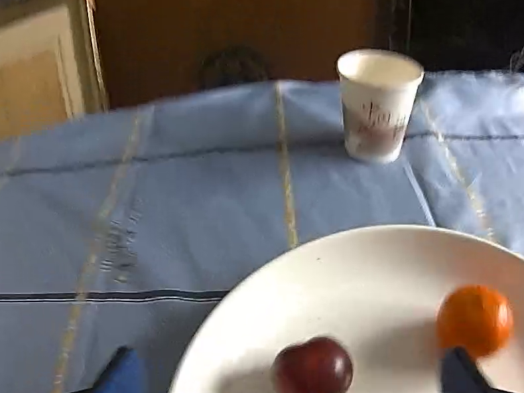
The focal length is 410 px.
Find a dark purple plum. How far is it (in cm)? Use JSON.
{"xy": [313, 372], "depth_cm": 18.9}
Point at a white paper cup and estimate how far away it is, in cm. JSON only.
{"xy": [377, 113], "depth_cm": 31.5}
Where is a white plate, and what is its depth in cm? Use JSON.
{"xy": [363, 265], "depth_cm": 25.2}
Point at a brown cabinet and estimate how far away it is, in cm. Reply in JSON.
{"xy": [243, 6], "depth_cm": 96.8}
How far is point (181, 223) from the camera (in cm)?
31.4
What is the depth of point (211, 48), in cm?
103.4
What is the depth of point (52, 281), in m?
0.276
